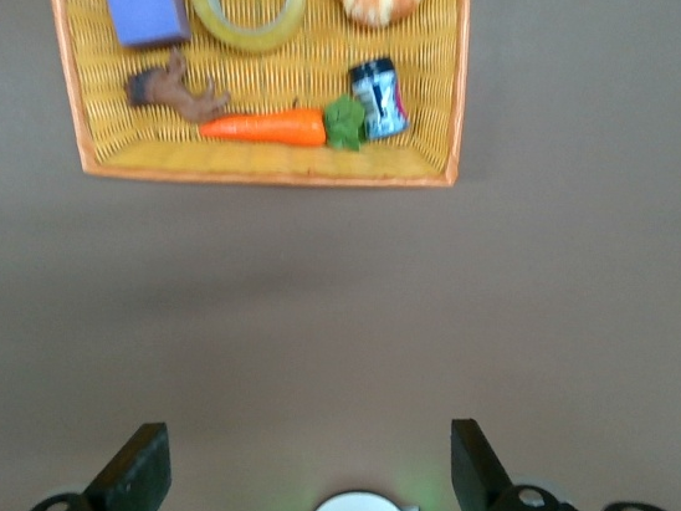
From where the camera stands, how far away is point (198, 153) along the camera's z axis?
0.53 meters

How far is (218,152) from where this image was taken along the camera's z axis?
531 millimetres

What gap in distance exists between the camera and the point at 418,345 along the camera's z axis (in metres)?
0.63

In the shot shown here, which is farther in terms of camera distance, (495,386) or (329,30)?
(495,386)

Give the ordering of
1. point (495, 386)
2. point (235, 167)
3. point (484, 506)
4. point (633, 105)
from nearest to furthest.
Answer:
point (484, 506) → point (235, 167) → point (633, 105) → point (495, 386)

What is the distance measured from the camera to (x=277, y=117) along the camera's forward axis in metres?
0.53

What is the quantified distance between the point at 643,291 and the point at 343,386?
0.41 meters

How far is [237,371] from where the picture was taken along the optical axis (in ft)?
2.08

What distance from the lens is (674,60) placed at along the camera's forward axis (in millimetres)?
536

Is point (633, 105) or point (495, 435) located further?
point (495, 435)

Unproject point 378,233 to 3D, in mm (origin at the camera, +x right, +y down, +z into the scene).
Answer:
(46, -27, 588)

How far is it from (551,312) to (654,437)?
0.852 ft

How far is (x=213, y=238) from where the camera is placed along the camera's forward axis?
0.58m

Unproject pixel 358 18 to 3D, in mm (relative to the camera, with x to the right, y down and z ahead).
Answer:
(18, -244, 491)

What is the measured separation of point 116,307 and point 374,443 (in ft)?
1.28

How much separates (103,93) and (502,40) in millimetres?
436

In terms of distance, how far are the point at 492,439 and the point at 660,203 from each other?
381 millimetres

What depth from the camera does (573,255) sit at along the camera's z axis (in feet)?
1.97

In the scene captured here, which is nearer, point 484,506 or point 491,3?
point 484,506

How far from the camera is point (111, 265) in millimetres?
593

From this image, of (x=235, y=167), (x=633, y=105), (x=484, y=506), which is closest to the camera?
(x=484, y=506)

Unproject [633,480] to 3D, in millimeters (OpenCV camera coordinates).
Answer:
(430, 331, 699)

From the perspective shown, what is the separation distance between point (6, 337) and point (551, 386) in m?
0.72
